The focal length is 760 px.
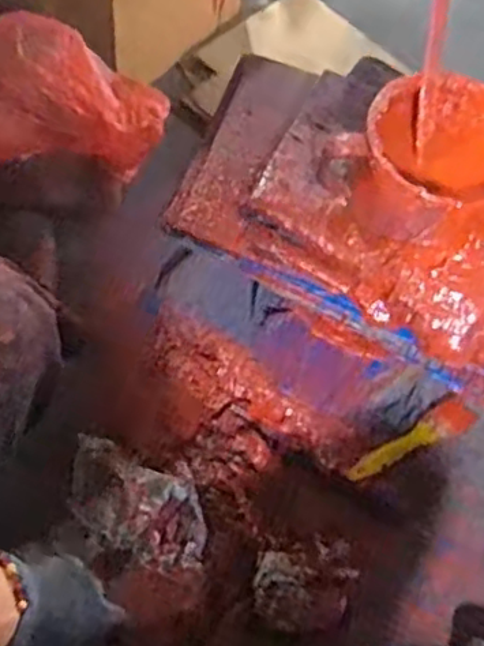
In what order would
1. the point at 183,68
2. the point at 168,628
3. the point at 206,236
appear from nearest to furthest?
the point at 206,236
the point at 168,628
the point at 183,68

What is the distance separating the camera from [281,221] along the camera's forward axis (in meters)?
0.706

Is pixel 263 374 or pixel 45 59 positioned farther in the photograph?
pixel 263 374

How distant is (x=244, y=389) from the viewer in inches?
36.73

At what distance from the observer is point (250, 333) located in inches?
36.24

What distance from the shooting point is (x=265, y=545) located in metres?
0.852

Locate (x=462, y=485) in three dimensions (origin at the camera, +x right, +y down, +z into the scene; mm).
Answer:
(256, 188, 944)

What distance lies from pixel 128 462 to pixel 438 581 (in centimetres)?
37.3

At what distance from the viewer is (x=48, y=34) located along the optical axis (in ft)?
2.627

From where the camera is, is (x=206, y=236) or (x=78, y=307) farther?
(x=78, y=307)

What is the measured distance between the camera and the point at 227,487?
886mm

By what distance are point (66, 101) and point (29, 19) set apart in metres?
0.104

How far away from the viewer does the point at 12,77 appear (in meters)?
0.812

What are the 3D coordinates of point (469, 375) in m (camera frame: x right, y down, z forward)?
(0.211, 0.047, 0.743)

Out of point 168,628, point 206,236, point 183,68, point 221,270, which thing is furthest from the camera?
point 183,68

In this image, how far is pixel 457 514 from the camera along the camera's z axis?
937mm

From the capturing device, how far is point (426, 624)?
2.939 ft

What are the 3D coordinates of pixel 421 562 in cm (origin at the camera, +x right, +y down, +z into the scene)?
(19.6, 26.2, 89.4)

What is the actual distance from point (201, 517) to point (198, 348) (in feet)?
0.657

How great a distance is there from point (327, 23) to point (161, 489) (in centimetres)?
84.5

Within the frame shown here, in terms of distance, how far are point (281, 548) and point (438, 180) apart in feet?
1.388

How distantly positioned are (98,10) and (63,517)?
66.0 centimetres

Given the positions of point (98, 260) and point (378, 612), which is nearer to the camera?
point (378, 612)
